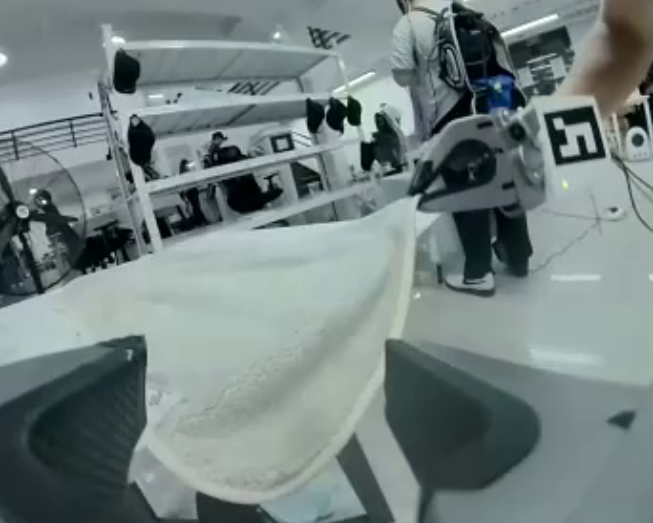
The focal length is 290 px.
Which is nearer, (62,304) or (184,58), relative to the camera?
(62,304)

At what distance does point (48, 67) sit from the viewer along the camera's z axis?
11.716 ft

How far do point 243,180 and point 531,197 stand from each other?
127.78 inches

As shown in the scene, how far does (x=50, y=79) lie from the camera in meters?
3.87

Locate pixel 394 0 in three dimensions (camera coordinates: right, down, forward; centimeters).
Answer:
(110.5, -342.4, 297.9)

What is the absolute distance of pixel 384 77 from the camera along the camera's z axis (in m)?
5.28

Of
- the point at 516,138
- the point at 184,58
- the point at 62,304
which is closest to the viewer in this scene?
the point at 516,138

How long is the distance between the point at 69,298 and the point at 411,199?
608 millimetres

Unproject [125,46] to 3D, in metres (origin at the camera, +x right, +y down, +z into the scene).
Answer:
(-1.069, -1.158, 1.044)

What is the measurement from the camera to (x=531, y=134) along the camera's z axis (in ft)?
0.74

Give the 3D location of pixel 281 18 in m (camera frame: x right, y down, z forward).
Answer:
(-0.377, -2.601, 2.402)

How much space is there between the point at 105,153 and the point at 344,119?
635.6 centimetres

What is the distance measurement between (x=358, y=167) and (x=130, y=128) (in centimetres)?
216.4

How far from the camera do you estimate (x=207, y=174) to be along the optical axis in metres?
1.49

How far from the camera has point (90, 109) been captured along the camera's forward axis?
4.75 m

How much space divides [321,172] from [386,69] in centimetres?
389.7

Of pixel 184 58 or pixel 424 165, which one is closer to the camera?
pixel 424 165

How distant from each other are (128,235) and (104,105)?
1417 millimetres

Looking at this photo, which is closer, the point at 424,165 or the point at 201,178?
the point at 424,165

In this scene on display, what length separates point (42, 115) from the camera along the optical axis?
4.02 metres

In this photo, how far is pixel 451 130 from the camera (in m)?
0.26

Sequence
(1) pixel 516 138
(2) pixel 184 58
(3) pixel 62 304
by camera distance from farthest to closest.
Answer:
1. (2) pixel 184 58
2. (3) pixel 62 304
3. (1) pixel 516 138

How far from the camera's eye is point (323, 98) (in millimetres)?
2072
